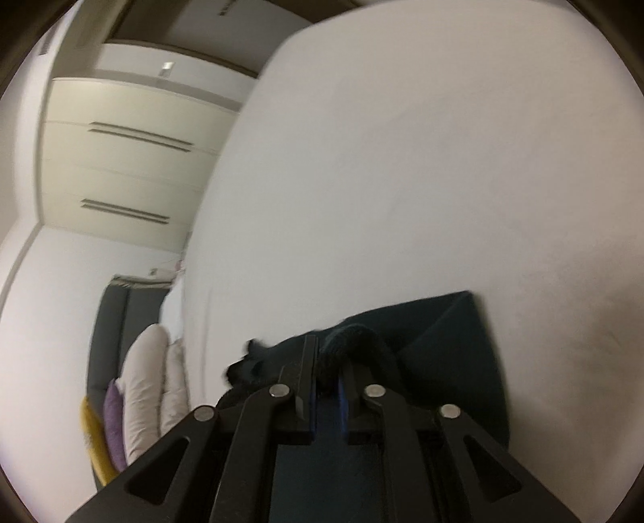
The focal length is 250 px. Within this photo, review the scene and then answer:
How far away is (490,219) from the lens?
101mm

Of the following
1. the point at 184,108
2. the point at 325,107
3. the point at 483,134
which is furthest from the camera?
the point at 184,108

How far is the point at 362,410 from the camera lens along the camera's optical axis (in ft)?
0.236

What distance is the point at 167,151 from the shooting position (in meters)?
1.574

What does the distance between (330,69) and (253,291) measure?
35.2 centimetres

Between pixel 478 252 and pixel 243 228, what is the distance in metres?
0.396

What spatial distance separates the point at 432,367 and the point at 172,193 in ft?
7.936

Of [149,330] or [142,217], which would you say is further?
[142,217]

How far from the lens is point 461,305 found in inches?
4.09

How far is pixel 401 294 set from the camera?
0.142 meters

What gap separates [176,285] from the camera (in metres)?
1.416

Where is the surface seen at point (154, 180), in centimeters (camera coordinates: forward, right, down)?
(169.9, -150.1, -88.1)

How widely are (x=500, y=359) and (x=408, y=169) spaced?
0.422 ft

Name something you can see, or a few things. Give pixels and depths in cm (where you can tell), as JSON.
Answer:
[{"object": "purple cushion", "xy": [114, 426]}, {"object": "yellow cushion", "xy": [93, 438]}, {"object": "grey sofa", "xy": [120, 309], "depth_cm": 142.5}]

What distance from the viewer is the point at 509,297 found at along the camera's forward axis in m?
0.090

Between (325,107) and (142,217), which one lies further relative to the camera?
(142,217)

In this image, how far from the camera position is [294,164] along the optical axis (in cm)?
29.4

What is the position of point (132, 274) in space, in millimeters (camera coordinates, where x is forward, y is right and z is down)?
(1867, -1832, -42)
